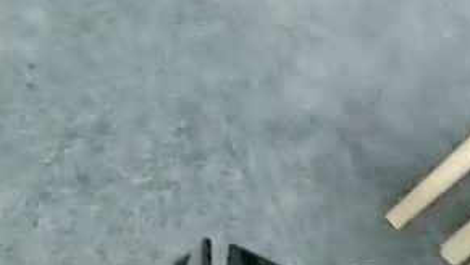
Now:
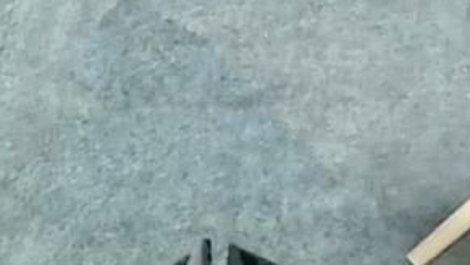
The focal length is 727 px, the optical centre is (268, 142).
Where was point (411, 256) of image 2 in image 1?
[389, 216]
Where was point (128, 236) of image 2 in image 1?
[85, 192]
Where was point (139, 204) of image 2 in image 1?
[96, 157]
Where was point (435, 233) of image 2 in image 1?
[414, 192]
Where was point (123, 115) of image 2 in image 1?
[75, 60]
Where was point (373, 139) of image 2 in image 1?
[345, 86]
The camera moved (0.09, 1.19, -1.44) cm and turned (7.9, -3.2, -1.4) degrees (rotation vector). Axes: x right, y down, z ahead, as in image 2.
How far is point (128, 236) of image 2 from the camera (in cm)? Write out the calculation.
In image 1: (85, 192)
Lens distortion: small
Without the rotation = (85, 192) rotated by (-7.9, 3.2, 1.4) degrees = (122, 289)
Parallax in y = 289 − 236 = 53 px
Pixels from centre = 289 − 142 = 147 px
Depth = (focal length × move down − pixels from centre × move ahead) / parallax = (727 × 1.19 − 147 × (-1.44)) / 53 = (865.13 − (-211.68)) / 53 = 1076.81 / 53 = 20.3 cm
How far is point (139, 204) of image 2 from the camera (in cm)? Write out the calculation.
In image 1: (96, 157)
Lens distortion: small
Without the rotation = (96, 157) rotated by (-7.9, 3.2, 1.4) degrees = (135, 254)
Parallax in y = 254 − 204 = 50 px
Pixels from centre = 254 − 142 = 112 px
Depth = (focal length × move down − pixels from centre × move ahead) / parallax = (727 × 1.19 − 112 × (-1.44)) / 50 = (865.13 − (-161.28)) / 50 = 1026.41 / 50 = 20.5 cm
